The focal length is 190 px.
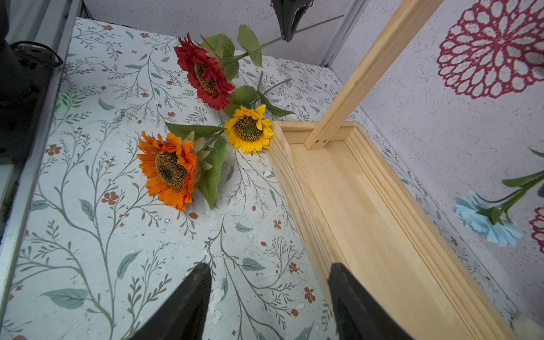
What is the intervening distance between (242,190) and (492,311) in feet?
1.338

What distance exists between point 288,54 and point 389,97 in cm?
37.2

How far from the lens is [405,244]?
1.167 feet

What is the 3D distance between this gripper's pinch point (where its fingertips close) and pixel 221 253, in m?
0.165

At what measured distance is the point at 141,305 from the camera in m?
0.188

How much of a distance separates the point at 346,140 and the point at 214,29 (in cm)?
48.0

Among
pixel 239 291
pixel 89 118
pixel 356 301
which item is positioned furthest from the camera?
pixel 89 118

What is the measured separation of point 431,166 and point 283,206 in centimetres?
47.1

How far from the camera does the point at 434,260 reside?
333 millimetres

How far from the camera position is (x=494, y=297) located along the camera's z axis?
0.373 meters

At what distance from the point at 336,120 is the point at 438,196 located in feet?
1.300

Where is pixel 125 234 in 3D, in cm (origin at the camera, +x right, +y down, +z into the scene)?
(-16.3, 7.2, 21.5)

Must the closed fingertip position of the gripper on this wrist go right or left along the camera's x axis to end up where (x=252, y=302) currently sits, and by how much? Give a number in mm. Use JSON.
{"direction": "left", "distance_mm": 21}

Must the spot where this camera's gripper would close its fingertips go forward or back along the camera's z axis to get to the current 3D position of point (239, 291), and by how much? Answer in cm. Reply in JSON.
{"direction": "forward", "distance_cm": 12.9}

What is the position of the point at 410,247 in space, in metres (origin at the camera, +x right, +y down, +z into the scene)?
(0.262, 0.140, 0.354)

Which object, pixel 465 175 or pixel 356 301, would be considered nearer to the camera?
pixel 356 301

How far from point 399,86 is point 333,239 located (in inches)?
21.15

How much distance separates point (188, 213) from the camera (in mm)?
251

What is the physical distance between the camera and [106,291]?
185 millimetres

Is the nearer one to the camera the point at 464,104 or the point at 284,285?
the point at 284,285

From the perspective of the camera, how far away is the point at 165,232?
23.0cm

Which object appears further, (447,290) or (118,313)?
(447,290)

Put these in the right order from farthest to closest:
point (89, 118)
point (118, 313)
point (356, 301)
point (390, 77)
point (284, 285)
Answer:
point (390, 77)
point (89, 118)
point (284, 285)
point (118, 313)
point (356, 301)

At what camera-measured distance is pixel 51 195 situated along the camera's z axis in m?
0.210

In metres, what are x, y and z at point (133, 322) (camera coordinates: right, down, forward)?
(-0.129, 0.138, 0.180)

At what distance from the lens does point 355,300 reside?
0.230 feet

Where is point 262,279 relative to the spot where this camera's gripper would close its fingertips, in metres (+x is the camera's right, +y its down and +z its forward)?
(-0.009, 0.083, 0.145)
